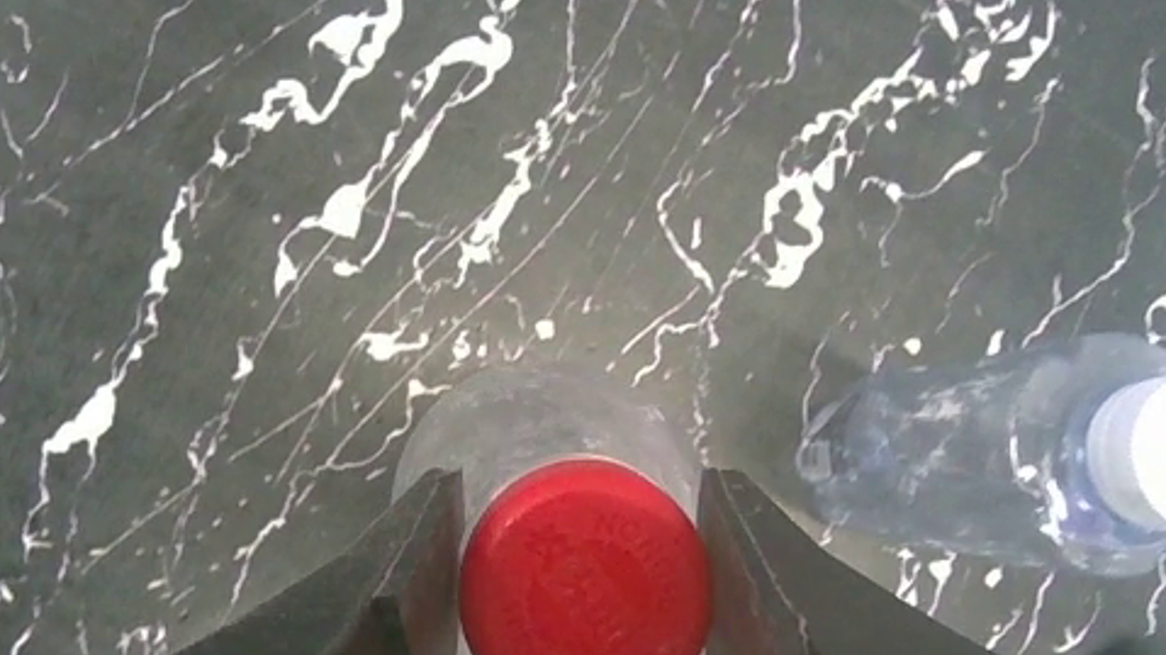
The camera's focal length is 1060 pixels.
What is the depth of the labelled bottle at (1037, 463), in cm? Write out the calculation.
Physical size: about 4.9 cm
Endpoints: (1019, 352), (1055, 563)
Size in pixels = sqrt((1055 - 1019)^2 + (563 - 352)^2) = 214 px
Depth = focal length * physical size / size in pixels = 1060 * 4.9 / 214 = 24.3 cm
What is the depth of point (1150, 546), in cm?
22.1
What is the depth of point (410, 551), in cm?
10.8
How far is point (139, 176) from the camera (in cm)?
35.5
